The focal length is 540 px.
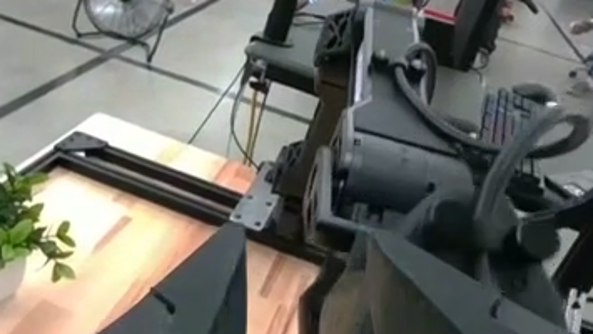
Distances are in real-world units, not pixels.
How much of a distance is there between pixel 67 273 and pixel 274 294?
10.37 inches

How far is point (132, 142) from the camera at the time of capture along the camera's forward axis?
90.7 cm

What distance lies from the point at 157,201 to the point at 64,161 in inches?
6.31

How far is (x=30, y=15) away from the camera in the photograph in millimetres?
3334

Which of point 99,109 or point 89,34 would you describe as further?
point 89,34

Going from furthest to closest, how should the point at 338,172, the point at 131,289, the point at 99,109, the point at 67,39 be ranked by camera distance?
the point at 67,39, the point at 99,109, the point at 131,289, the point at 338,172

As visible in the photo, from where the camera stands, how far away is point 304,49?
1101 mm

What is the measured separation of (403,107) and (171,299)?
24.7cm

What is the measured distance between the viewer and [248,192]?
838 millimetres

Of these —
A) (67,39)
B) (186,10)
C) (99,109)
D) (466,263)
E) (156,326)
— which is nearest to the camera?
(156,326)

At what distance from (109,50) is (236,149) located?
117.5cm

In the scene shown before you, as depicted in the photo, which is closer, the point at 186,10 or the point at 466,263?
the point at 466,263

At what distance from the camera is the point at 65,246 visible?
60.4 cm

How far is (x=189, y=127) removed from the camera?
2.71 m

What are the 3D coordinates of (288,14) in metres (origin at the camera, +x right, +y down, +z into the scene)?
(-0.018, -0.304, 1.072)

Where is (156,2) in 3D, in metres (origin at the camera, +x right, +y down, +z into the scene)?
(-0.854, -0.999, 3.217)

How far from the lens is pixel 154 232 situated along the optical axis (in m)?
0.74

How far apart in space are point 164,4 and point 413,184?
130.08 inches

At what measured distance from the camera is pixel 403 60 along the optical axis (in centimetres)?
34.6

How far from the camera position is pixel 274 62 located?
41.58 inches

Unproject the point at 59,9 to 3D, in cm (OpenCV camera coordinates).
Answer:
(-159.9, -106.3, 352.3)

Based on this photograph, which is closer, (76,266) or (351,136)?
(351,136)

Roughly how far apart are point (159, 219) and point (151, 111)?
2080 mm
